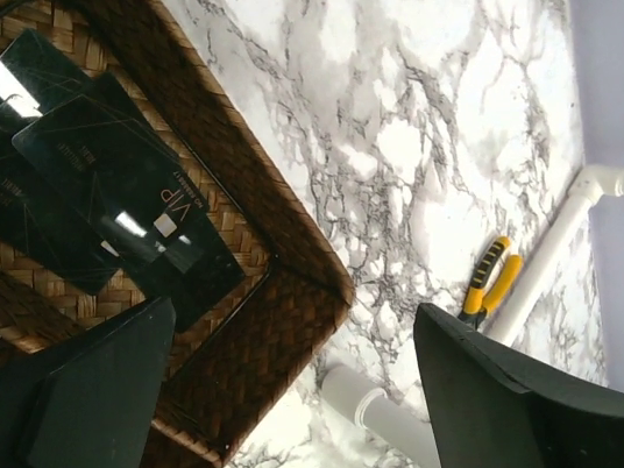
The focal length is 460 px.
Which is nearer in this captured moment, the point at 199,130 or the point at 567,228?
the point at 199,130

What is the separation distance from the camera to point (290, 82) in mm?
277

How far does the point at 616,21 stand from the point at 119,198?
47.7 centimetres

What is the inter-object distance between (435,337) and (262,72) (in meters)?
0.20

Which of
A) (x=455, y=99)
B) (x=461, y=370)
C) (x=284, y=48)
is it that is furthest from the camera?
(x=455, y=99)

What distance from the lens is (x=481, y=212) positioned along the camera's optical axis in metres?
0.44

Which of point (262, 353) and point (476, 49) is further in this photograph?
point (476, 49)

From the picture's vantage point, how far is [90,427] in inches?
3.63

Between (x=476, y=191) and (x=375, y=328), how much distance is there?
162 mm

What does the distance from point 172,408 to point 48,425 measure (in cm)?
16.8

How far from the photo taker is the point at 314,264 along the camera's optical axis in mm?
249

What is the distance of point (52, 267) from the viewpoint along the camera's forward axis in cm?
21.5

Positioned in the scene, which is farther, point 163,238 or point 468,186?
point 468,186

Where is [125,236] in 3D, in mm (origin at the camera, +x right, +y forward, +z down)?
(-96, 233, 2)

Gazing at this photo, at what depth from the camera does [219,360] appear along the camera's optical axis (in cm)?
26.4

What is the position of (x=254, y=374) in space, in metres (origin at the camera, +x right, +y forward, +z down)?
(-0.031, 0.241, 0.075)

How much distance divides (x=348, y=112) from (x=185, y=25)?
0.395 feet

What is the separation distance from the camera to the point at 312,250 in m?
0.24

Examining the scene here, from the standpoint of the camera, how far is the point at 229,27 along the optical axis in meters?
0.25

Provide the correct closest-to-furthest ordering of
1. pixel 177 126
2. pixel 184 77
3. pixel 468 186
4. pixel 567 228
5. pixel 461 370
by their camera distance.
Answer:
pixel 461 370 → pixel 184 77 → pixel 177 126 → pixel 468 186 → pixel 567 228

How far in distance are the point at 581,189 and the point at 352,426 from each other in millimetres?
386

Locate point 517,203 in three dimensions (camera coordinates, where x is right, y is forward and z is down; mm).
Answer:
(216, 482, -32)

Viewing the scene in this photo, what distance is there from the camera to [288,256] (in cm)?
27.5
